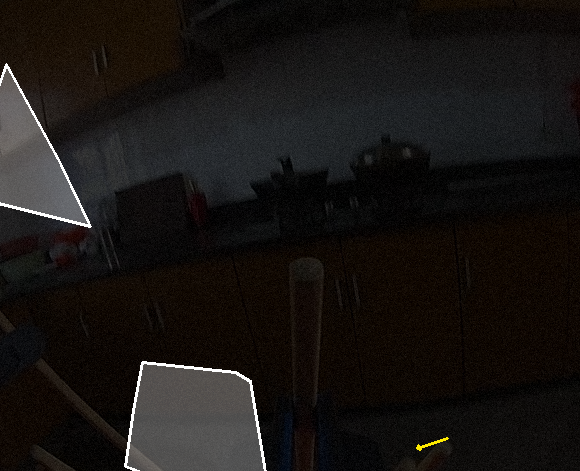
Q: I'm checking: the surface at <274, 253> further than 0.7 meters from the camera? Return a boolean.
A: true
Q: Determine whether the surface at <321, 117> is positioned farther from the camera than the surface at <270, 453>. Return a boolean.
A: true
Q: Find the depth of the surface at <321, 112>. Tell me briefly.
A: Estimated at 1.85 meters.
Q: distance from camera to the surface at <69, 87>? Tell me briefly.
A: Estimated at 1.67 meters.
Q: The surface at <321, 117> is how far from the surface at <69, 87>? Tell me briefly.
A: Straight line: 1.21 meters.
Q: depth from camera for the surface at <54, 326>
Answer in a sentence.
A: I'd say 1.72 meters.
